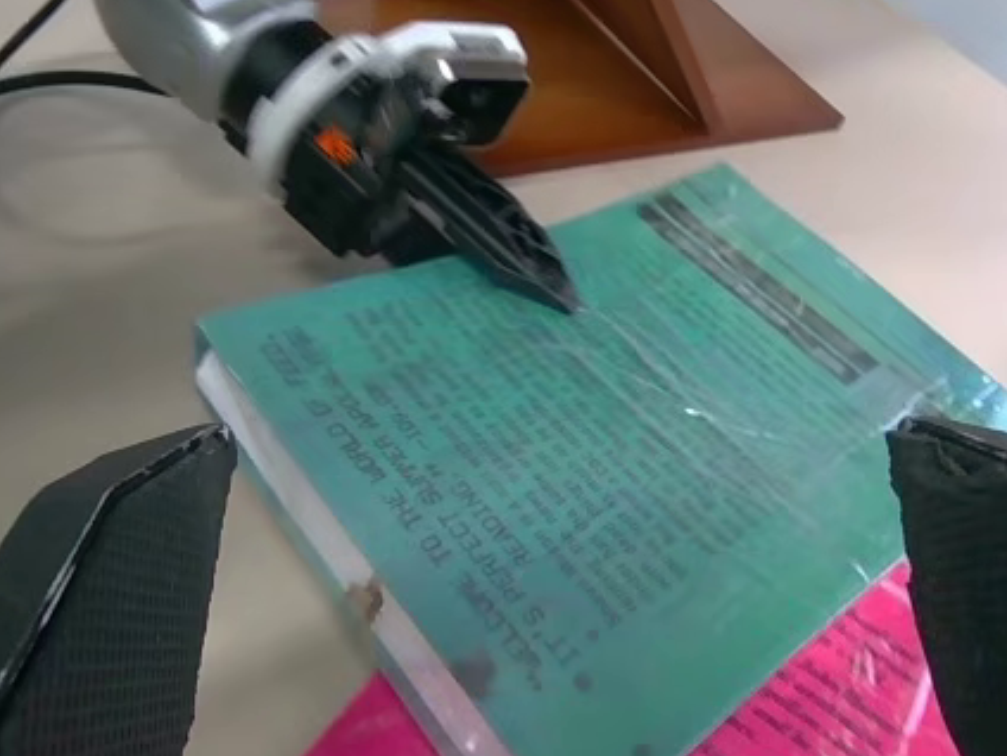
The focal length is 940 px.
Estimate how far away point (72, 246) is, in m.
0.334
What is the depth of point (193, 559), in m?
0.089
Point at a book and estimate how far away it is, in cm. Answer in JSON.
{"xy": [587, 519], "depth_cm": 25.3}
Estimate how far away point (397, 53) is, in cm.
31.1
